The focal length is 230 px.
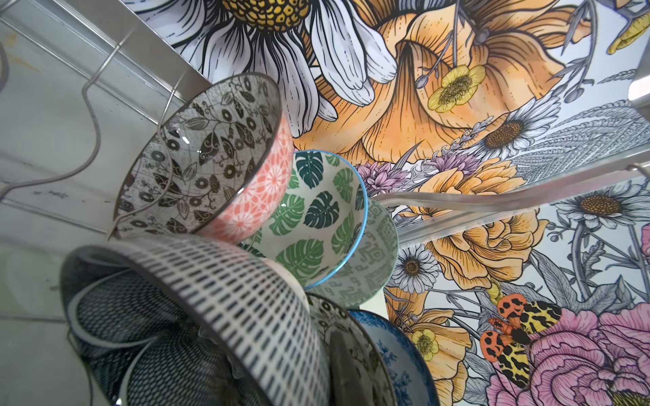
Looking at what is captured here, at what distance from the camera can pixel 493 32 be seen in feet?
0.789

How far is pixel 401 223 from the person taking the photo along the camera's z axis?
59.7cm

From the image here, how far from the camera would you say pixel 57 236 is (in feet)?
0.434

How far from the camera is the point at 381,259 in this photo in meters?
0.223

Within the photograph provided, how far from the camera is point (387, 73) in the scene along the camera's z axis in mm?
266

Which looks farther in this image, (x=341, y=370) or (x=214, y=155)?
(x=214, y=155)

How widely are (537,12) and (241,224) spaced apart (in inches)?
13.56

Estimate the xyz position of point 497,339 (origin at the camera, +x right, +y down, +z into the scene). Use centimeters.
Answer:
(35.9, 23.3, 45.3)

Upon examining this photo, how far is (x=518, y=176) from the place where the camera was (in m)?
0.459

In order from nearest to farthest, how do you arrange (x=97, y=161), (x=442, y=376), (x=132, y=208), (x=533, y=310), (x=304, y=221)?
(x=132, y=208) → (x=97, y=161) → (x=304, y=221) → (x=533, y=310) → (x=442, y=376)

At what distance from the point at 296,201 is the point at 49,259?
6.77 inches

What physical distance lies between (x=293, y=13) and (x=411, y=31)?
0.394 feet

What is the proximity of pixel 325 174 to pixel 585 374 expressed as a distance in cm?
54.6

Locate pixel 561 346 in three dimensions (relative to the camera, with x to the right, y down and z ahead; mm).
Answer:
(432, 216, 401)

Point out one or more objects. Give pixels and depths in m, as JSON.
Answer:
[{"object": "leaf-and-coral bowl", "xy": [196, 168], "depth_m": 0.179}, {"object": "green leaf bowl", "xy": [313, 217], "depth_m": 0.230}, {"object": "dashed bowl", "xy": [225, 281], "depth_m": 0.061}, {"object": "blue floral bowl", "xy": [397, 354], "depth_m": 0.199}, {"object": "grey-green patterned bowl", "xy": [376, 260], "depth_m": 0.229}]

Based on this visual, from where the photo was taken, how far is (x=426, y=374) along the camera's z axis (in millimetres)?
172

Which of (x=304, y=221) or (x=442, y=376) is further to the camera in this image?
(x=442, y=376)

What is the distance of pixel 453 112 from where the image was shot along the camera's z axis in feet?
1.045
